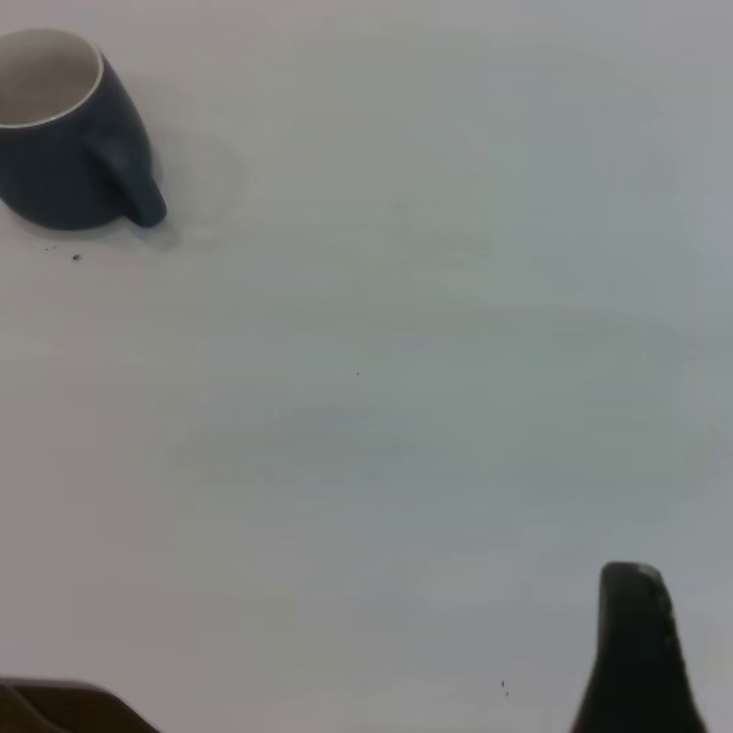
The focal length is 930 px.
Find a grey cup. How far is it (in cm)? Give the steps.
Location: (69, 132)
Edges: (83, 38), (83, 229)
Apparent size = 229 − 38 = 191 px
Actual size ≈ 11.1 cm
Distance from the camera = focal length × actual size ÷ apparent size = 930 × 11.1 ÷ 191 = 54.0 cm
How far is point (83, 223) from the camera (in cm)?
55.6
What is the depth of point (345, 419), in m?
0.510
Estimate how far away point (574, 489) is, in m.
0.494
